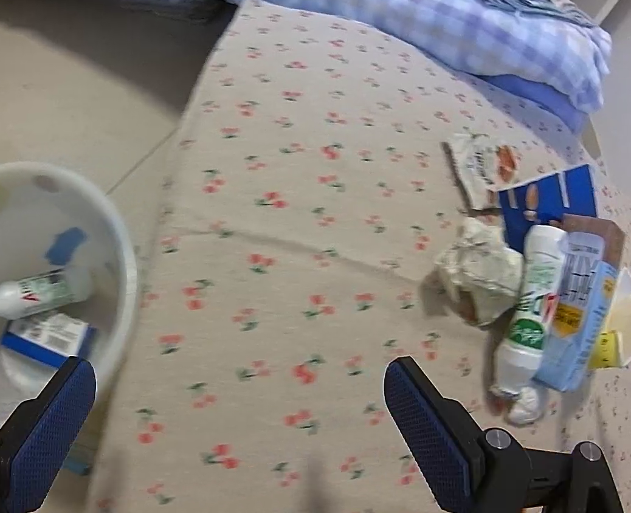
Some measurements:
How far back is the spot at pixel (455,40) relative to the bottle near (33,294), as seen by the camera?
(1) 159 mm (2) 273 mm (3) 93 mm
3

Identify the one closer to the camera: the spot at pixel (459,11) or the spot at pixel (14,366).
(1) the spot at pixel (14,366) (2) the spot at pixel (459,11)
1

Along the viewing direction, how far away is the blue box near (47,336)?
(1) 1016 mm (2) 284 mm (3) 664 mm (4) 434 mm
2

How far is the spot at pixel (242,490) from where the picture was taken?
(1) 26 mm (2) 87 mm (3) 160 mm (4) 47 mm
3

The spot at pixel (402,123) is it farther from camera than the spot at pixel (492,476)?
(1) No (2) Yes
2

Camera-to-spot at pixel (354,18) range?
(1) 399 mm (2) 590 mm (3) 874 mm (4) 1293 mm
1

